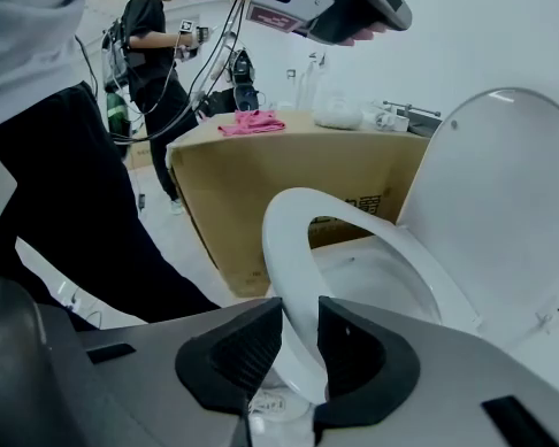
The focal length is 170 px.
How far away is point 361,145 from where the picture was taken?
37.3cm

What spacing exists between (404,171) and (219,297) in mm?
883

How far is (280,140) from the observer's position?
34.3 centimetres

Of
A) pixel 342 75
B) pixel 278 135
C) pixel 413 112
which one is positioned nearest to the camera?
pixel 278 135

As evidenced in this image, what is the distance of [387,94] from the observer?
0.61 meters

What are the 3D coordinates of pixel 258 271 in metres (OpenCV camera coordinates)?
(-0.078, 0.176, 0.626)

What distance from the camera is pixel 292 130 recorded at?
0.37 meters

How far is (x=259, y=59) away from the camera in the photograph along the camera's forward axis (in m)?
2.32

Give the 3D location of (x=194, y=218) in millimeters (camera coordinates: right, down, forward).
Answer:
(-228, -11, 451)

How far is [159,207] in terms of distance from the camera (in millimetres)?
1308

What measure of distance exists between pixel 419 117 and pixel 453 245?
0.53 meters

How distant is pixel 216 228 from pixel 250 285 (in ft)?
1.05

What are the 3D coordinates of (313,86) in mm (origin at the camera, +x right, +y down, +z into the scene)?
(229, -1000, 1044)

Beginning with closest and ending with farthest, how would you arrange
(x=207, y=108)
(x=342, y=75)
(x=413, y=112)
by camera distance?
(x=413, y=112) < (x=342, y=75) < (x=207, y=108)

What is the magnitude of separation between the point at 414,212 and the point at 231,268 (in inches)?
23.37

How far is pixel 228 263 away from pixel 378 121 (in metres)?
0.69

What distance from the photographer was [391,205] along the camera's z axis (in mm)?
519

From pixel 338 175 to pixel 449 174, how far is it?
26.1 centimetres

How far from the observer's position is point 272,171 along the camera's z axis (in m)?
0.39

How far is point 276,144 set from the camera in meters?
0.35

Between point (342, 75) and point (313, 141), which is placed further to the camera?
point (342, 75)

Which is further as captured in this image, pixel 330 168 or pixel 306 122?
pixel 306 122

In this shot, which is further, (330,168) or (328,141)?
(330,168)
